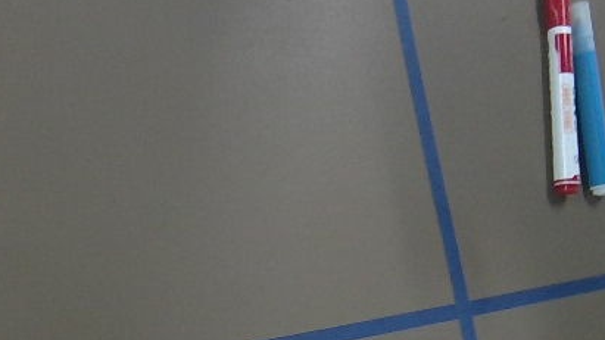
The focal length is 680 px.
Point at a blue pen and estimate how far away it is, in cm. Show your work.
Position in the image: (591, 111)
Endpoints: (575, 3), (603, 194)
Size in pixels = √((603 − 575)² + (194 − 3)²) = 193 px
True size ≈ 13.2 cm
Depth = focal length × true size / size in pixels = 680 × 13.2 / 193 = 46.5 cm
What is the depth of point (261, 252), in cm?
40.4
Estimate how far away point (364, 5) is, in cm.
43.5
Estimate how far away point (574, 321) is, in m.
0.45
